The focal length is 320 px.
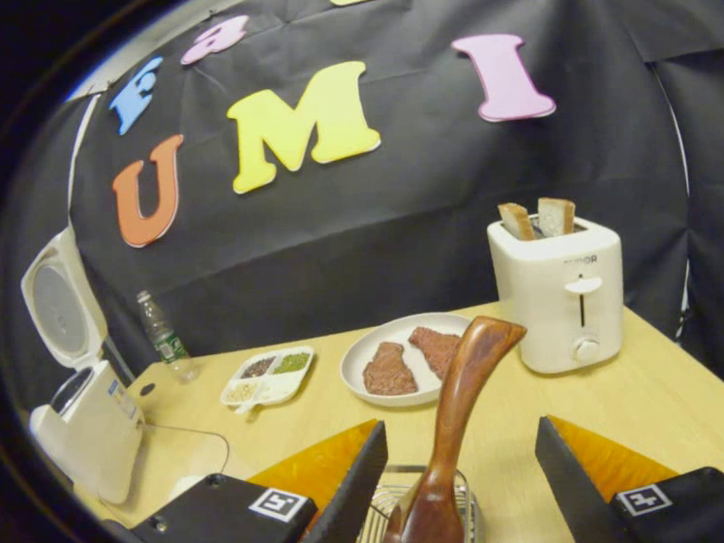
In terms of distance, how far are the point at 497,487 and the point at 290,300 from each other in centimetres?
60.9

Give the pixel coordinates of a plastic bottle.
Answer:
(163, 337)

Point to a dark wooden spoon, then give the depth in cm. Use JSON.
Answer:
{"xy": [438, 491], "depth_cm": 10.3}

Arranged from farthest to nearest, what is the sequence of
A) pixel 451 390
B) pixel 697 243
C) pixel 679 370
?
1. pixel 697 243
2. pixel 679 370
3. pixel 451 390

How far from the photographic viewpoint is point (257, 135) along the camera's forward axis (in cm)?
64.8

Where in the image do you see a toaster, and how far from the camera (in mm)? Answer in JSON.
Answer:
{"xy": [559, 293], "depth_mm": 244}

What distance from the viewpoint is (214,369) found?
609mm

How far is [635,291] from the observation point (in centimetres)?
56.4

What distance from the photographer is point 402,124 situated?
0.57 meters

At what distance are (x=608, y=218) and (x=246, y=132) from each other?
2.892ft

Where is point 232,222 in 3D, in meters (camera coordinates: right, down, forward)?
(-0.319, -0.137, 0.695)

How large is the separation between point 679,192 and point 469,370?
2.681 ft

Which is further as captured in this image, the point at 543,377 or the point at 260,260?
the point at 260,260

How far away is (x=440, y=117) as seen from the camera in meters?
0.55

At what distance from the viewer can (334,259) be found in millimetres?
664

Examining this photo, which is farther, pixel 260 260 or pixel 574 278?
pixel 260 260

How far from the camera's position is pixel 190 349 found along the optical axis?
2.557ft

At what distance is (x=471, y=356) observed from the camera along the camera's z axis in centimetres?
13.1

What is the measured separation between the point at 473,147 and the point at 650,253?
1.735ft

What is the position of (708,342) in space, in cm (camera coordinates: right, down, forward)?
(91.2, 19.5, 41.3)
